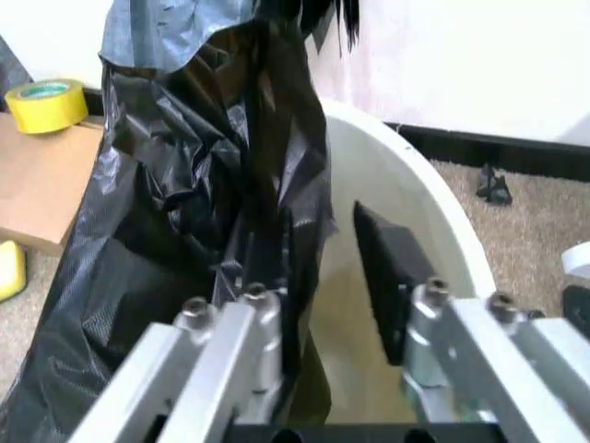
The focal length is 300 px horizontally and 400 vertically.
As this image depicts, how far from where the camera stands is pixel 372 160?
235 millimetres

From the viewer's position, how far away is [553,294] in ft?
1.385

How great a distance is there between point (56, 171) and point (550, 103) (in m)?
0.805

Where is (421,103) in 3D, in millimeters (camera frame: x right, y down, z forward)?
(208, -143, 476)

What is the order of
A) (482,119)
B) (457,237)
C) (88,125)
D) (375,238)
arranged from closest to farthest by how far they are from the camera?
1. (375,238)
2. (457,237)
3. (482,119)
4. (88,125)

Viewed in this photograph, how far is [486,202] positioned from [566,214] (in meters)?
0.117

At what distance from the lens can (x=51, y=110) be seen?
1.833 ft

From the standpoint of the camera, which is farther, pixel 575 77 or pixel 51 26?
pixel 51 26

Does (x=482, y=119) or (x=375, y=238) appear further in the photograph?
(x=482, y=119)

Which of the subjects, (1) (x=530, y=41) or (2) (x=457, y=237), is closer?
(2) (x=457, y=237)

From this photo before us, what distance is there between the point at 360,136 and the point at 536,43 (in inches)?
12.72

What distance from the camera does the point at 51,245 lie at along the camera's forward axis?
1.600 ft

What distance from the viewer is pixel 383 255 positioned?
0.108m

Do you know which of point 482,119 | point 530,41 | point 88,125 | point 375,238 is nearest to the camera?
point 375,238

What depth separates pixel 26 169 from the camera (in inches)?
21.51

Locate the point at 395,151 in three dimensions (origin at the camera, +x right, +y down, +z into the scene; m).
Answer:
(0.076, -0.039, 0.219)

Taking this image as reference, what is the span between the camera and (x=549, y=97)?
0.421 m

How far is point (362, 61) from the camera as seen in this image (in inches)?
17.95

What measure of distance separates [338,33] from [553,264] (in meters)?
0.407

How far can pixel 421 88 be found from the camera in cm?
45.9

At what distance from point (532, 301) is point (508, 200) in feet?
0.418

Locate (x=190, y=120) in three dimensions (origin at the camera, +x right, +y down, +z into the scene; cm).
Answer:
(-6.0, -4.6, 17.8)

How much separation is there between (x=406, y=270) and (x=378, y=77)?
420mm
